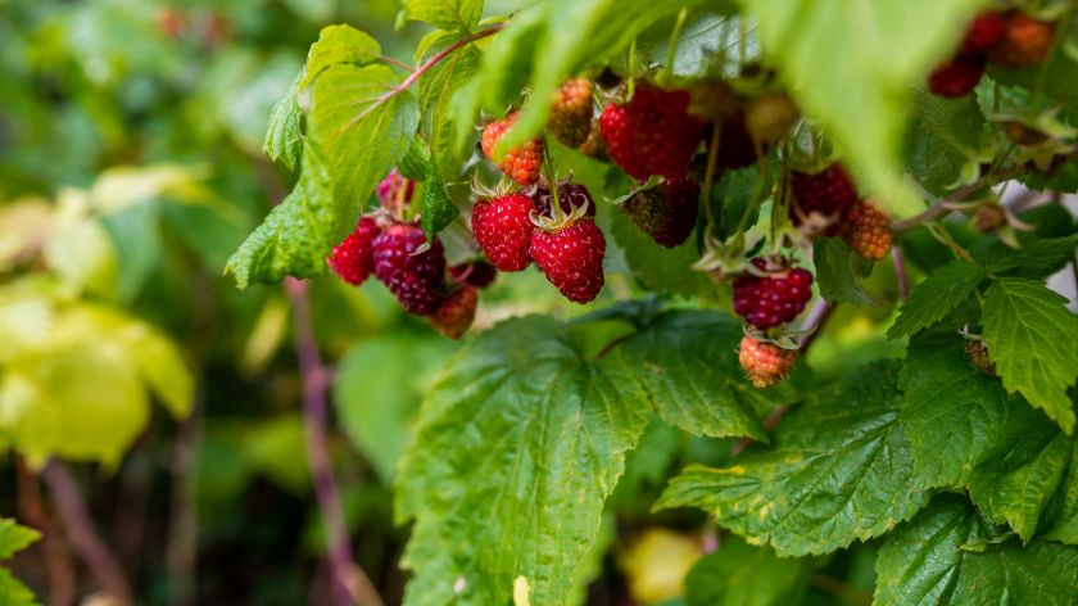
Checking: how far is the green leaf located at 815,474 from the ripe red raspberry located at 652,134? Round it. approx. 4 inches
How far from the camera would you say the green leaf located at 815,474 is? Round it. approx. 14 inches
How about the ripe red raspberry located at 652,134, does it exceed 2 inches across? no
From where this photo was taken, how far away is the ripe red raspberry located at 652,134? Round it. approx. 12 inches
